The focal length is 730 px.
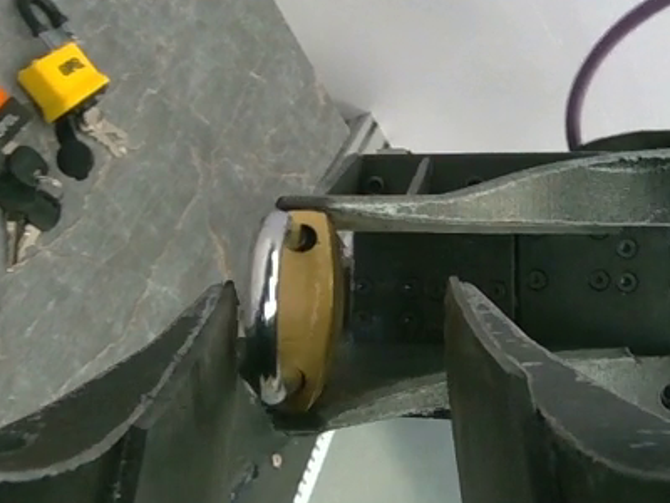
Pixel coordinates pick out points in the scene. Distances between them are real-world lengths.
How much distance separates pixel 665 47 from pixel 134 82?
51.4 centimetres

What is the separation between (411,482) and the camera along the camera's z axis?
71.6cm

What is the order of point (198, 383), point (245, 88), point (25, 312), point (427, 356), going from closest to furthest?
point (198, 383) → point (427, 356) → point (25, 312) → point (245, 88)

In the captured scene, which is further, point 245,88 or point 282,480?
point 245,88

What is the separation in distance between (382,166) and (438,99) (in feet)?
2.021

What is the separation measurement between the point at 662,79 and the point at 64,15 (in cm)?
57.2

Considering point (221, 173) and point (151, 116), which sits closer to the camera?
point (151, 116)

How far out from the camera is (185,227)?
21.23 inches

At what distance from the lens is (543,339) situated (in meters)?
0.215

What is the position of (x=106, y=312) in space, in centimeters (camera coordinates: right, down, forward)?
(-14.2, 3.8, 46.0)

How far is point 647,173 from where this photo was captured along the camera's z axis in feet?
0.642

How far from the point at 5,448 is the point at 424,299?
0.162 m

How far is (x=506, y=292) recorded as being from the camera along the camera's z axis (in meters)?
0.216

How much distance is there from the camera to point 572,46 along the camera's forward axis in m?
0.727

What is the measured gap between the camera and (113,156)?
0.496m

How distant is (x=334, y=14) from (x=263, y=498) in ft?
1.640

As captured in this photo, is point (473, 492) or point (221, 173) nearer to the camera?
point (473, 492)

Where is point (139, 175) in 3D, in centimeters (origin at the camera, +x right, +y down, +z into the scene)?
(-13.7, -5.4, 51.2)

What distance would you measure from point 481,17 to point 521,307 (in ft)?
1.927

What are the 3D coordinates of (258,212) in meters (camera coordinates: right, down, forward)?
(-0.064, -0.034, 0.619)

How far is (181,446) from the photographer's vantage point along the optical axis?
0.091m

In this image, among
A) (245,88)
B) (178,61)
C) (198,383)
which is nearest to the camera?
(198,383)

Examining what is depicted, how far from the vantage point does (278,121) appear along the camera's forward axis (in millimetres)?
682
